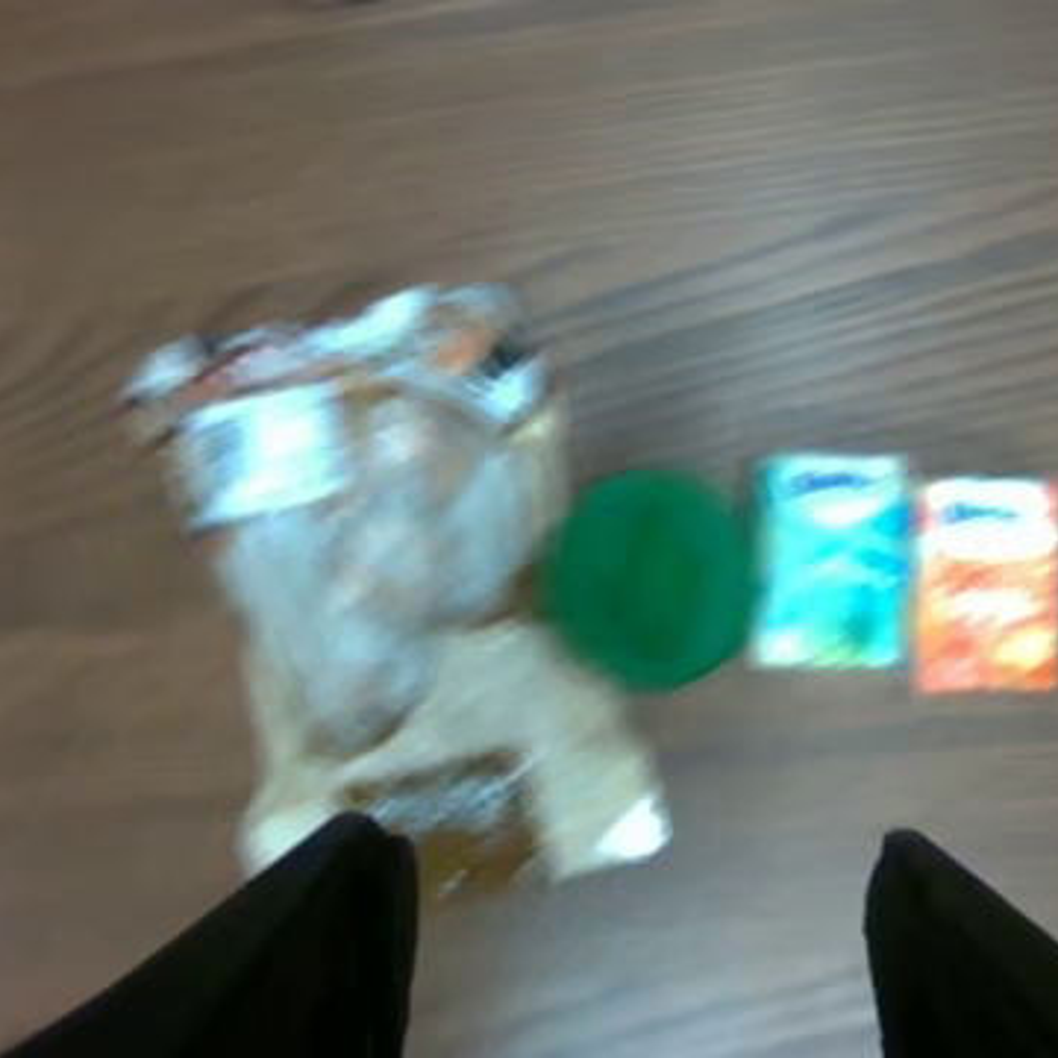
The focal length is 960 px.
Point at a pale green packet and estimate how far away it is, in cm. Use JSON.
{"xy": [833, 498], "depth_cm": 33.0}
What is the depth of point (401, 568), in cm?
36.6
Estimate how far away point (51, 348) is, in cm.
36.7
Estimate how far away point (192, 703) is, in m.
0.37
